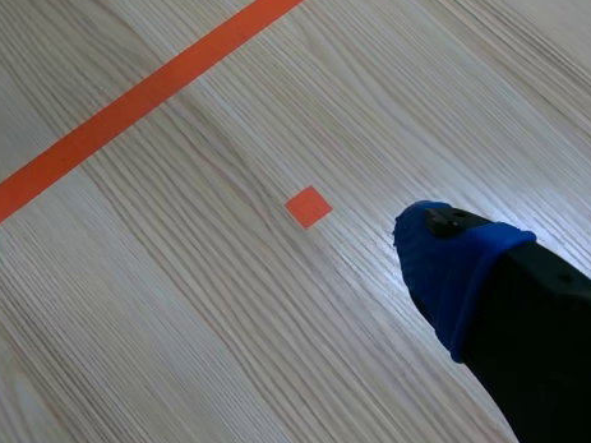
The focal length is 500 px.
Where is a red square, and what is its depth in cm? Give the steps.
Location: (309, 207)
Endpoints: (295, 217), (321, 196)
Size in the image = sqrt((321 - 295)**2 + (217 - 196)**2) = 33 px
Real size ~ 1.9 cm
Depth = focal length * real size / size in the image = 500 * 1.9 / 33 = 28.8 cm
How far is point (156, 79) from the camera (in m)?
0.309
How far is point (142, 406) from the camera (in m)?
0.255
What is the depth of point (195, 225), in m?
0.283
